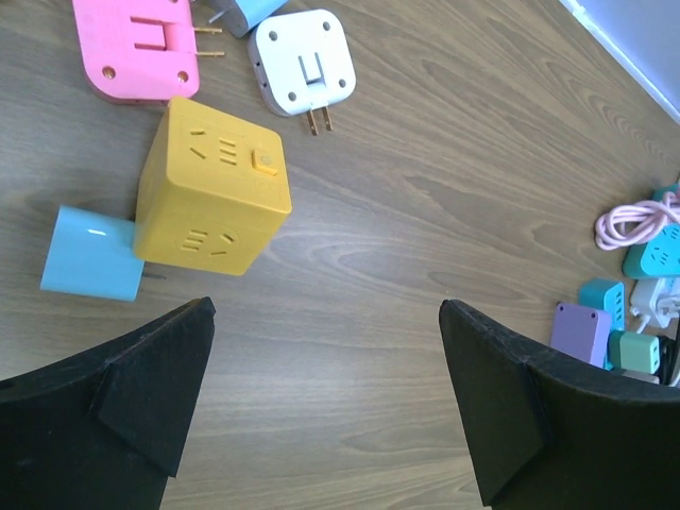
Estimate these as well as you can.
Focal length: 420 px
**Compare the white adapter at (306, 63) with the pink adapter at (139, 48): which one is closer to the camera? Answer in a sentence.**
Comparing the white adapter at (306, 63) and the pink adapter at (139, 48), the smaller distance from the camera belongs to the pink adapter.

**Compare pixel (508, 285) with pixel (91, 58): which one is closer to the camera? Answer in a sentence.**
Comparing pixel (508, 285) and pixel (91, 58), the smaller distance from the camera belongs to pixel (91, 58).

**Compare pixel (428, 349) with the yellow cube socket at (214, 186): which one is closer to the camera? Answer in a sentence.**
Comparing pixel (428, 349) and the yellow cube socket at (214, 186), the smaller distance from the camera belongs to the yellow cube socket at (214, 186).

**Compare the light blue plug at (90, 256) with pixel (581, 133): which one is closer to the camera? Answer in a sentence.**
Comparing the light blue plug at (90, 256) and pixel (581, 133), the smaller distance from the camera belongs to the light blue plug at (90, 256).

